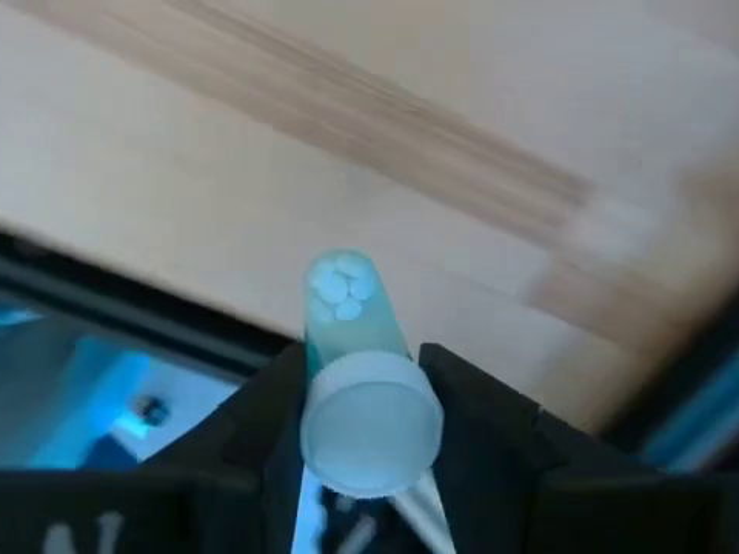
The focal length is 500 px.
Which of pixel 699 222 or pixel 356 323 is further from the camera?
pixel 699 222

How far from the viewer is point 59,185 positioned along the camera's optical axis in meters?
0.154

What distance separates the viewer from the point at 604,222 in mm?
171

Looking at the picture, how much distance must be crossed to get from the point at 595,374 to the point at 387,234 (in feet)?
0.330

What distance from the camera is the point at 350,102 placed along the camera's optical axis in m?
0.148

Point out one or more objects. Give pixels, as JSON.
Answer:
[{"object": "small clear bottle", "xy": [353, 362]}]

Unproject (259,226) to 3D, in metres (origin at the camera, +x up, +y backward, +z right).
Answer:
(0.017, -0.165, -0.037)

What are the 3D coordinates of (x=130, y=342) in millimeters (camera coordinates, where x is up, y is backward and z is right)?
(-24, -177, -88)

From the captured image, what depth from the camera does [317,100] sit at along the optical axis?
0.483ft

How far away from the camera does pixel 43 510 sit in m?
0.034

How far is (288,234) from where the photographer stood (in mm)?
167

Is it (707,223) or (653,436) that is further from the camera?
(653,436)

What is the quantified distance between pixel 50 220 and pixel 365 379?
0.445 feet

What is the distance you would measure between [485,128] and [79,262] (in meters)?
0.143

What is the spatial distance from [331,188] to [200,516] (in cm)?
13.3

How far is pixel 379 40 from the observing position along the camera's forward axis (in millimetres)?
140

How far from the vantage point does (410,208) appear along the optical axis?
16.5 cm

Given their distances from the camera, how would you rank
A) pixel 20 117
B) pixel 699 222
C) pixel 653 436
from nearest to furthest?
pixel 20 117, pixel 699 222, pixel 653 436
